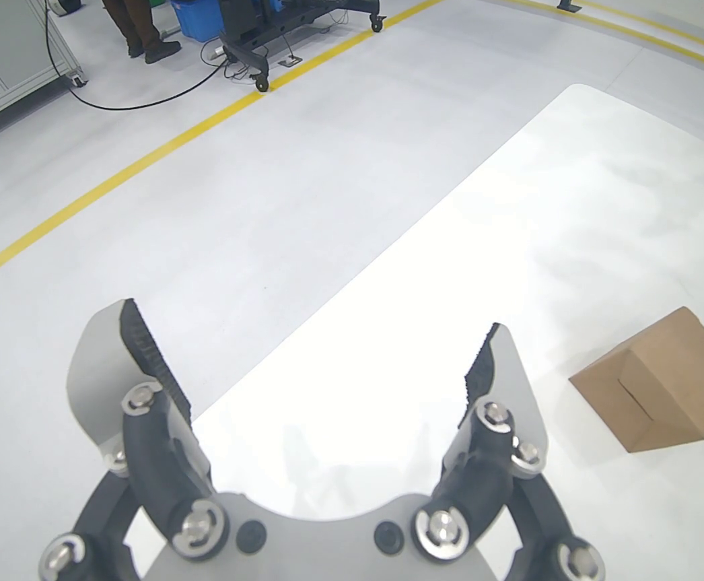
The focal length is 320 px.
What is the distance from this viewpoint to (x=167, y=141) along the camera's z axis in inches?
63.50

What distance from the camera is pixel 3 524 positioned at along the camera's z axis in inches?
26.14

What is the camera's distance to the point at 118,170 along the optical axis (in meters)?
1.49

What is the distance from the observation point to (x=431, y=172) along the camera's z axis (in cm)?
142.8

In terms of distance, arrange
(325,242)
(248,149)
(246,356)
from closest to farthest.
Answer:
(246,356) → (325,242) → (248,149)

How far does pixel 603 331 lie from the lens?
35.1 cm

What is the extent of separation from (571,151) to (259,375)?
552 mm

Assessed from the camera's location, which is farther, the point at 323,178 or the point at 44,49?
the point at 44,49

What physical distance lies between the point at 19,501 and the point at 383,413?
3.637 ft

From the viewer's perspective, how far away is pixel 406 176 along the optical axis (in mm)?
1414

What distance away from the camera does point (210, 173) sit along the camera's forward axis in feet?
4.79

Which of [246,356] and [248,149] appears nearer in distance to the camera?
[246,356]

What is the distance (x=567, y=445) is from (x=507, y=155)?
401 mm

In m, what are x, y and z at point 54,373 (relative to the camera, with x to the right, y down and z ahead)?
(-0.956, 0.262, 0.911)

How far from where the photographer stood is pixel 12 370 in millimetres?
907

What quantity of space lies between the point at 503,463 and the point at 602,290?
39.7cm

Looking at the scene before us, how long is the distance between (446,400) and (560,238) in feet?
0.87

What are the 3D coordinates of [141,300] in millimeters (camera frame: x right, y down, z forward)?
(-753, 33, 1081)

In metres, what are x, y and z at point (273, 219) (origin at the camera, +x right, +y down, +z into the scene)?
(-0.315, -0.284, 1.292)

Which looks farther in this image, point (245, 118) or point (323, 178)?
point (245, 118)

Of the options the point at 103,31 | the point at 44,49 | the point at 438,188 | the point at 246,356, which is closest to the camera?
the point at 246,356

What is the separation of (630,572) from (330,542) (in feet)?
1.12

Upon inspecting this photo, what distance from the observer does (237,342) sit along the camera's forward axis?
1.00 m
